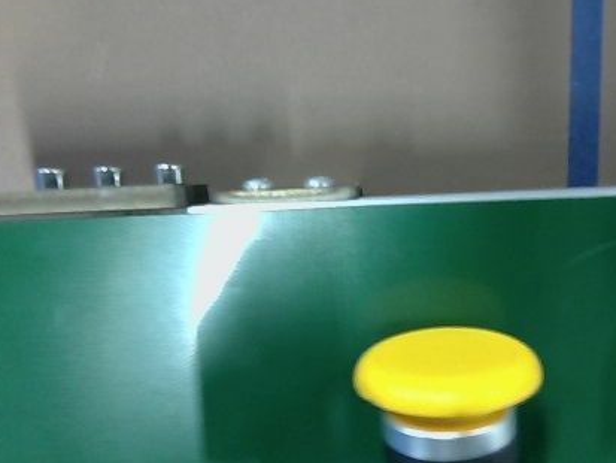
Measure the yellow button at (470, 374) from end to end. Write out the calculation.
Physical span: about 4.3 cm
Endpoints: (354, 374), (542, 374)
Span in the image = 542 - 354 = 188 px
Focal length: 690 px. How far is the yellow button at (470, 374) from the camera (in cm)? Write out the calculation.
Depth = focal length * physical span / span in the image = 690 * 4.3 / 188 = 15.8 cm
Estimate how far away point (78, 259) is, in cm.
16.3
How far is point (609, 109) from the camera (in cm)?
22.5
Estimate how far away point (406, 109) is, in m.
0.225
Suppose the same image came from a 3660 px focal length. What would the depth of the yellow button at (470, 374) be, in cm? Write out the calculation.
Depth = focal length * physical span / span in the image = 3660 * 4.3 / 188 = 83.7 cm
